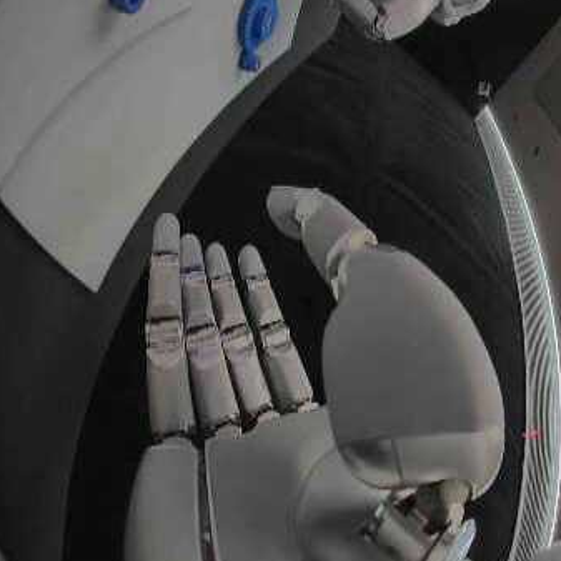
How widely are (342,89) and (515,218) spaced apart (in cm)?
169.2

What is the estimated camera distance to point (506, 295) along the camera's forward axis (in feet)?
3.142

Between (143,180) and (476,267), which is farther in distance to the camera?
(476,267)

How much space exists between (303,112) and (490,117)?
2589mm

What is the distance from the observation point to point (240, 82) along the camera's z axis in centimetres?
23.1

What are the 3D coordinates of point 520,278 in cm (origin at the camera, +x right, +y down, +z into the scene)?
(176.9, -0.6, 103.5)

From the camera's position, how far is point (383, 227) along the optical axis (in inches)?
32.64

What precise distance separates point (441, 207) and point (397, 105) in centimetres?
66.4

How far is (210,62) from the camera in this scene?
16.2 centimetres

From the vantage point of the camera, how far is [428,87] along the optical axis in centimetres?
152.9

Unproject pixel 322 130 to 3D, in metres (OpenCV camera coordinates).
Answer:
(0.173, -0.543, 0.908)

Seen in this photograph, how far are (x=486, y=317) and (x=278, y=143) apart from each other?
4.114ft

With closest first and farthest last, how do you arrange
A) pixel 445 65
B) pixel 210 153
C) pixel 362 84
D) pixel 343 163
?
pixel 210 153 → pixel 343 163 → pixel 362 84 → pixel 445 65

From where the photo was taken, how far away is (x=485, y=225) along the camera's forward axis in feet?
3.573

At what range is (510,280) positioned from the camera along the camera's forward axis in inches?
40.13

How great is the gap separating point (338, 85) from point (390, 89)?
52.2 centimetres

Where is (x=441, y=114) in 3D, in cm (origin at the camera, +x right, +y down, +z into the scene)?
(138.1, -120.8, 141.8)

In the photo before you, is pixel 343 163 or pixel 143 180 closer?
pixel 143 180

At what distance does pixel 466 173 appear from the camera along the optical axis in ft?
3.995

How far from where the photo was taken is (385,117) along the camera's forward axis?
42.72 inches

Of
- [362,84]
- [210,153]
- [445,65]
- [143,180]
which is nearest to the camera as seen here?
[143,180]

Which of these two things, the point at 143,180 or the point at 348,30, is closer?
the point at 143,180

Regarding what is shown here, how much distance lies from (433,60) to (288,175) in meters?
2.646
